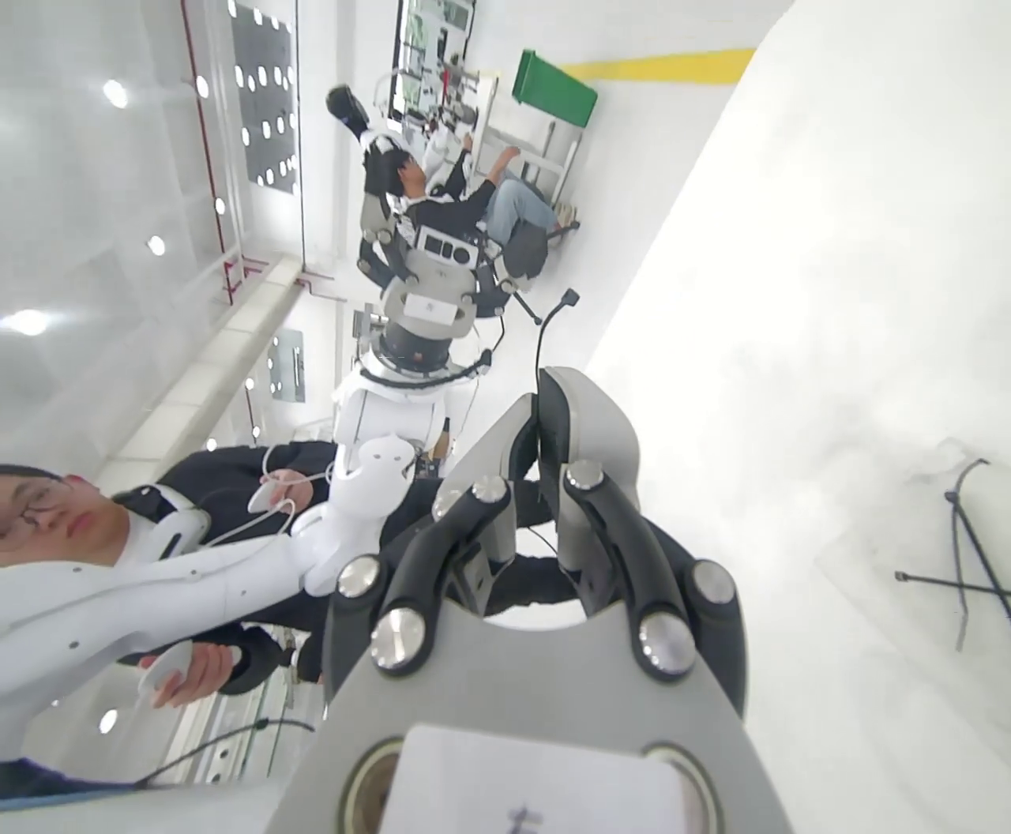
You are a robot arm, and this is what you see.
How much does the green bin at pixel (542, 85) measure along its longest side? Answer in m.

~0.496 m

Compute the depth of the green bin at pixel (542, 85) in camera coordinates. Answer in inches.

~83.3 in

